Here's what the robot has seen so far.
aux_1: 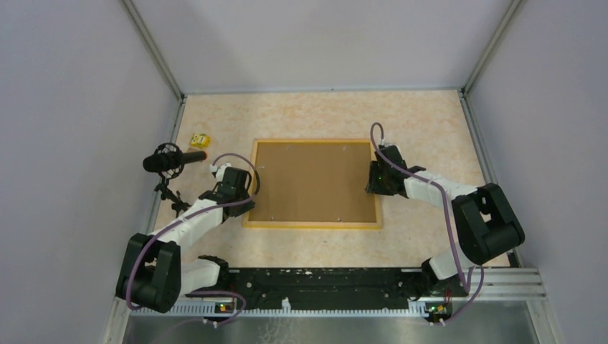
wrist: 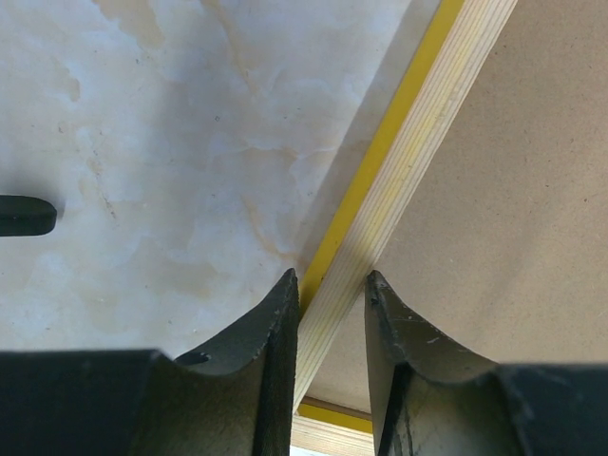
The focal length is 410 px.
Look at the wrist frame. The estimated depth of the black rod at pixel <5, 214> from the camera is 0.12 m.
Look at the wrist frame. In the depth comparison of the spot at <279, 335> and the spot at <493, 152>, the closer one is the spot at <279, 335>.
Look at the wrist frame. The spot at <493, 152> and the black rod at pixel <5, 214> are 0.16 m apart.
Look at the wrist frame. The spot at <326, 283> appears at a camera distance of 0.15 m.
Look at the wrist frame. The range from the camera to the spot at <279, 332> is 0.09 m.
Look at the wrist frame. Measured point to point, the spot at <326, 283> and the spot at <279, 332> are 0.06 m apart.
